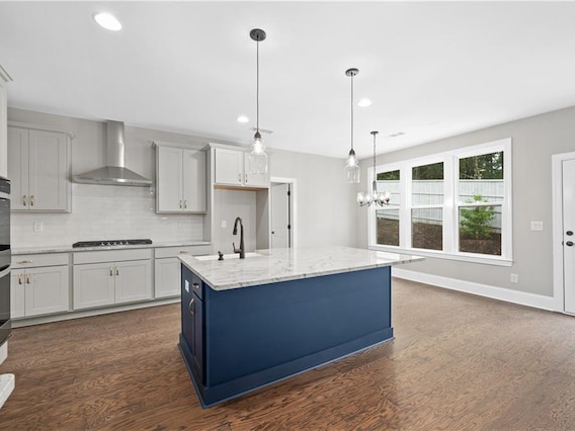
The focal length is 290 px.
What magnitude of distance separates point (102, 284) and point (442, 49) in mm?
4579

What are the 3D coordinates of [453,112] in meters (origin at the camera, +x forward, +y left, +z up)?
(3.93, -2.25, 1.39)

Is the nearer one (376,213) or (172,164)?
(172,164)

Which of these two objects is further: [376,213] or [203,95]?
[376,213]

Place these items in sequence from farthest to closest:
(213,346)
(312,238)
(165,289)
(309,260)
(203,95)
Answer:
1. (312,238)
2. (165,289)
3. (203,95)
4. (309,260)
5. (213,346)

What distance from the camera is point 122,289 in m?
3.92

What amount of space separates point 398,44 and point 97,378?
12.0 ft

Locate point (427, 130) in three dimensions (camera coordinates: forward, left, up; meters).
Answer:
(4.67, -2.26, 1.38)

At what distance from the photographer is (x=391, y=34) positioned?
2290 mm

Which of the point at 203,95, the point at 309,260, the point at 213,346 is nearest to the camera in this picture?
the point at 213,346

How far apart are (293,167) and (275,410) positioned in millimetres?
4742

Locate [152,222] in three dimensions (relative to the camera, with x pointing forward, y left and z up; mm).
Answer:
(4587, 2113, -105)

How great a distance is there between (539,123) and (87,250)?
246 inches

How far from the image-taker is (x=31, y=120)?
3847 millimetres

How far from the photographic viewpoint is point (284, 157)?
598 centimetres

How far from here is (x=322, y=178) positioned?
21.4ft

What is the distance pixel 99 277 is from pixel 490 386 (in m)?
4.29

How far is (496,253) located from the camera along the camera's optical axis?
4.56m

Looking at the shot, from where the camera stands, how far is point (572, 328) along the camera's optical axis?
10.7 ft

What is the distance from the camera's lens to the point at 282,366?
7.53 ft

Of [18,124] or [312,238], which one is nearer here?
[18,124]

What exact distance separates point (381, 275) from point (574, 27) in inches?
98.3

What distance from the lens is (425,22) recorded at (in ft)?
7.06
